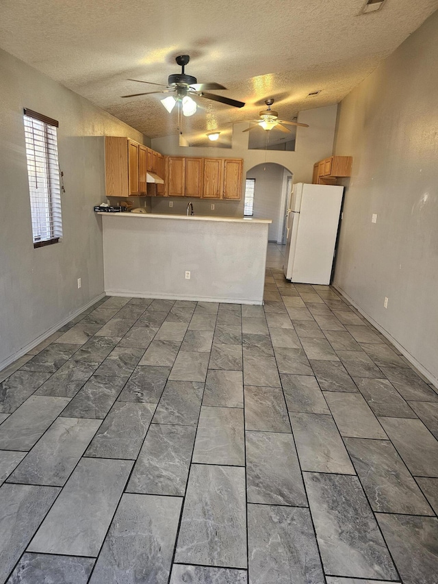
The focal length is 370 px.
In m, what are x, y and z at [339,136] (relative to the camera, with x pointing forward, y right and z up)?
(6.49, 2.13, 2.76)

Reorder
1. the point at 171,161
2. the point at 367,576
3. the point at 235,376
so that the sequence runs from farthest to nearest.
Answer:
the point at 171,161 > the point at 235,376 > the point at 367,576

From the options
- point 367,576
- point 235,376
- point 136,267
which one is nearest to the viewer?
point 367,576

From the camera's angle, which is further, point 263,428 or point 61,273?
point 61,273

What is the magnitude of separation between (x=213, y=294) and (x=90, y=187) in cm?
204

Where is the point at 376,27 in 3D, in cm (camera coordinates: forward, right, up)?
(347, 149, 252)

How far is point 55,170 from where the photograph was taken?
3.58 m

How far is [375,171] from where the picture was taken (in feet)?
15.1

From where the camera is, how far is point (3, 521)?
5.15 feet

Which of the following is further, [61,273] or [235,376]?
[61,273]

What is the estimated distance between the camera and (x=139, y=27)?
8.67 feet

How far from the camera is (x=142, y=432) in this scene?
7.23 ft

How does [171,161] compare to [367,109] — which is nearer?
[367,109]

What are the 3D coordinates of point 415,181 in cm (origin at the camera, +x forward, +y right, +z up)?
(352, 189, 107)

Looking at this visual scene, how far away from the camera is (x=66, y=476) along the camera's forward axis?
6.04ft

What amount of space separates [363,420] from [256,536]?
1.20 m

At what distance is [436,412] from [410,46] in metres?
3.63

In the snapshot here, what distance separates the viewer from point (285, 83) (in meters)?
4.82

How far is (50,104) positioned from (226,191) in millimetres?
4441

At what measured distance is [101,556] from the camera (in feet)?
4.71

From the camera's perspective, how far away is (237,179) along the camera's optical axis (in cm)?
740

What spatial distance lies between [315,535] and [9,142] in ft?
10.7

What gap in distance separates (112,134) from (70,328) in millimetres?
2877
